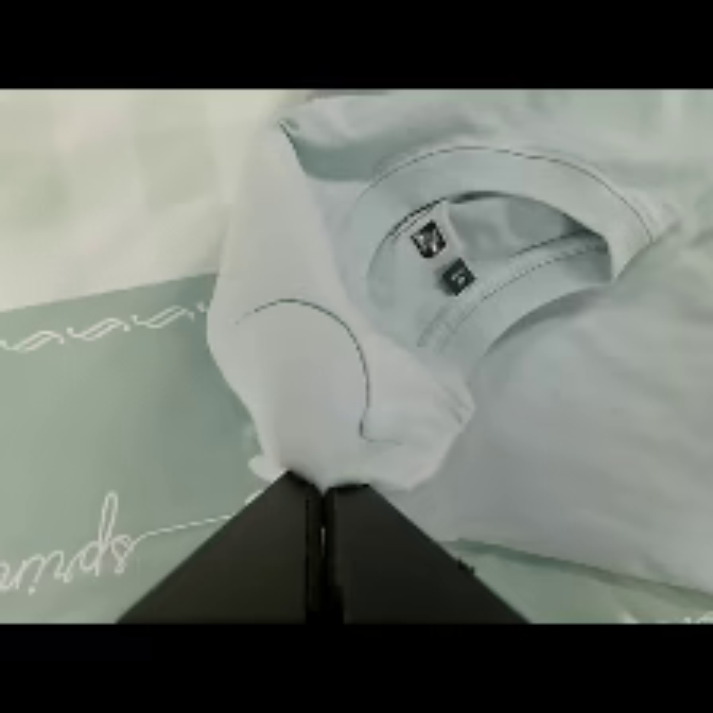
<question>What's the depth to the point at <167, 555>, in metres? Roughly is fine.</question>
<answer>Around 0.41 metres.</answer>
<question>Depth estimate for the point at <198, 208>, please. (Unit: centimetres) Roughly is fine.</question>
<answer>Around 40 centimetres.</answer>
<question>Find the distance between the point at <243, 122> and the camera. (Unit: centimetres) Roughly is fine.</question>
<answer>Looks like 40 centimetres.</answer>
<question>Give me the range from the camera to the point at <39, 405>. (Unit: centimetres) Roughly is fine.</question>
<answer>About 40 centimetres.</answer>
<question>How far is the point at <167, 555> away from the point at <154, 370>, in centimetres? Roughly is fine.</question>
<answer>That's roughly 10 centimetres.</answer>
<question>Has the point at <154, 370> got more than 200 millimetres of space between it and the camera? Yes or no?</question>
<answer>Yes.</answer>
